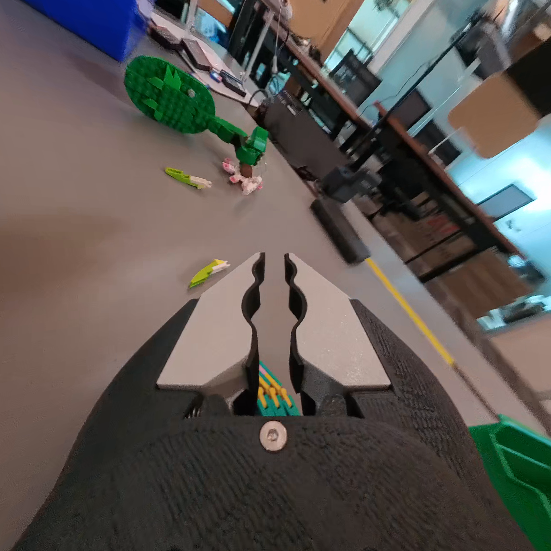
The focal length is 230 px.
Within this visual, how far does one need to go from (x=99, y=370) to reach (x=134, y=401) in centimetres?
9.0

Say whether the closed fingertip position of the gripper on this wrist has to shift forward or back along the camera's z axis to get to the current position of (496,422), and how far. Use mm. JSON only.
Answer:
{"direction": "forward", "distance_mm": 219}

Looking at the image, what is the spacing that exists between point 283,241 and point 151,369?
250mm

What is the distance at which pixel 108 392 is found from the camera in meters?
0.062

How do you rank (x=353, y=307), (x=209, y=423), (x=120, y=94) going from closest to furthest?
(x=209, y=423) → (x=353, y=307) → (x=120, y=94)

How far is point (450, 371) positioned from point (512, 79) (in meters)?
1.420

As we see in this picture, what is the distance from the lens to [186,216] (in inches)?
8.91

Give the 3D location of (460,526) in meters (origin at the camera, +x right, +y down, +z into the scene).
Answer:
(0.031, 0.042, 0.039)

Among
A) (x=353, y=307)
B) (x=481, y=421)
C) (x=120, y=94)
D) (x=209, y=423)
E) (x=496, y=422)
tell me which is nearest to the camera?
(x=209, y=423)

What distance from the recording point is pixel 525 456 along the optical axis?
0.186 meters

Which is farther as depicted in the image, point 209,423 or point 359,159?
point 359,159

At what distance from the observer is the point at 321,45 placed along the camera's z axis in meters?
2.243

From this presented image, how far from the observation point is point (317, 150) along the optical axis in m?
0.545

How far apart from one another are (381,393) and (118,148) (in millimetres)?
284

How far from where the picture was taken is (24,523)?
89mm

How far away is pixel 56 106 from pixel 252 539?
0.318 meters

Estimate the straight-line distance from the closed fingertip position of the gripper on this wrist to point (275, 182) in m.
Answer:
0.271

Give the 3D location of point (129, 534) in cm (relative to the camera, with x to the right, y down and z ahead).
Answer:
(-2.4, 4.3, 3.8)

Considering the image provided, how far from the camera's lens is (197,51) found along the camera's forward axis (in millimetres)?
443

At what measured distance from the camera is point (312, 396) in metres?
0.076

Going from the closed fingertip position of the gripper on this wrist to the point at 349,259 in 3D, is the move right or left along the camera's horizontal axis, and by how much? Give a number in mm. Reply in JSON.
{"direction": "right", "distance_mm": 119}

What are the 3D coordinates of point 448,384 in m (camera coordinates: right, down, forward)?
(0.262, 0.166, 0.350)

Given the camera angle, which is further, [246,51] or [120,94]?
[246,51]

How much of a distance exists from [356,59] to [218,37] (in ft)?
6.541

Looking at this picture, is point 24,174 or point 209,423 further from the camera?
point 24,174

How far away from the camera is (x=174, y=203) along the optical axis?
226 millimetres

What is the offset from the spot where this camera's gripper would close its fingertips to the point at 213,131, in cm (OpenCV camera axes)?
(-8.0, -17.3, 14.5)
